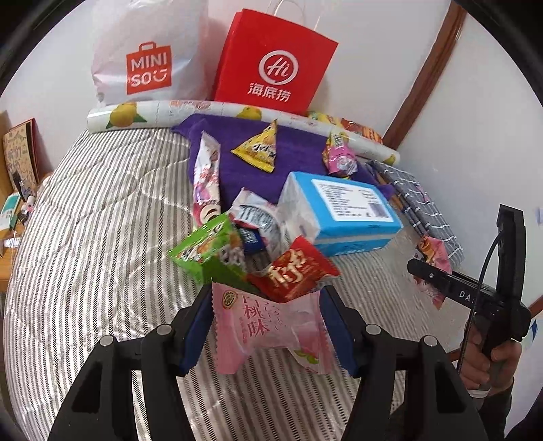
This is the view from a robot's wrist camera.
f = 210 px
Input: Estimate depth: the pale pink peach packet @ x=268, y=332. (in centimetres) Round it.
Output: Roughly 10 cm from the viewpoint.
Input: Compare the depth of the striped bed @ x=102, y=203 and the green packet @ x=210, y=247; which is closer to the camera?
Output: The green packet, it seems.
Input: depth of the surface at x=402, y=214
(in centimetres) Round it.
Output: The surface at x=402, y=214 sits about 41 cm away.
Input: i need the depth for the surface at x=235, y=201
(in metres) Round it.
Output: Close to 0.21 m.
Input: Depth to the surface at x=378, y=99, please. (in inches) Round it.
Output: It's roughly 22 in from the lens.
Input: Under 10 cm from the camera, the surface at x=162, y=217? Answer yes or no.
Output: No
